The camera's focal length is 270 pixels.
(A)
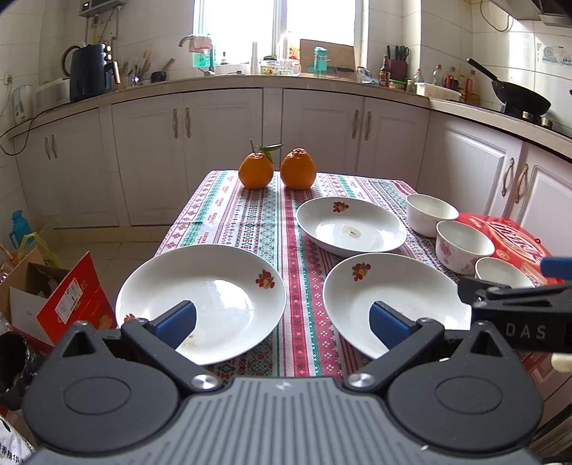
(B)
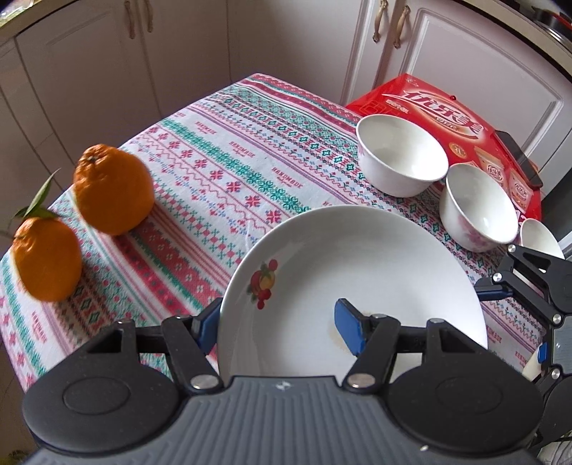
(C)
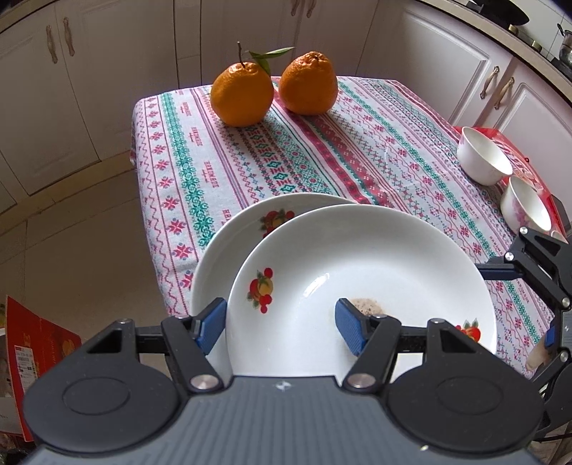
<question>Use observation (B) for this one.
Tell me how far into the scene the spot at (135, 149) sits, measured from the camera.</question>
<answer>approx. 29.6 cm</answer>
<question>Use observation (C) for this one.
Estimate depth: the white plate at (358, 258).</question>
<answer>approx. 17.6 cm</answer>
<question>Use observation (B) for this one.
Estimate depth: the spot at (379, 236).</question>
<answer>approx. 17.3 cm</answer>
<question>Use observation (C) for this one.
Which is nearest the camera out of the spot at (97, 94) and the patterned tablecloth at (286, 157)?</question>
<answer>the patterned tablecloth at (286, 157)</answer>
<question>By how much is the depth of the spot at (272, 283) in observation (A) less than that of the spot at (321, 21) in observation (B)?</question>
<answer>31.2 cm</answer>
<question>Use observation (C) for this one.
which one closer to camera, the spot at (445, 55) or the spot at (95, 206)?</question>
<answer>the spot at (445, 55)</answer>
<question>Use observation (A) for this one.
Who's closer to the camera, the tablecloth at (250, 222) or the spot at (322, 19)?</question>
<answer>the tablecloth at (250, 222)</answer>
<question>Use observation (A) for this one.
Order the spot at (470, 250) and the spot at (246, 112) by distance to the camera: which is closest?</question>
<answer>the spot at (470, 250)</answer>
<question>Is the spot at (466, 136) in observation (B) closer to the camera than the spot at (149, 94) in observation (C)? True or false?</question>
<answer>true</answer>
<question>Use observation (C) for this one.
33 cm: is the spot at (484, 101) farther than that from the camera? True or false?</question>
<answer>true</answer>
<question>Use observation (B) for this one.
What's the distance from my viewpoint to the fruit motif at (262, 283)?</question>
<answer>approx. 14.7 cm</answer>
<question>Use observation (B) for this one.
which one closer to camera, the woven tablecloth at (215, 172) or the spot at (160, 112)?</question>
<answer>the woven tablecloth at (215, 172)</answer>
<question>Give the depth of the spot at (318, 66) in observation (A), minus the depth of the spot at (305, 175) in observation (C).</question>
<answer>92.1 cm</answer>
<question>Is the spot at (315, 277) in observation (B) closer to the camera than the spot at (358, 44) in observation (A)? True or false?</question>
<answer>true</answer>
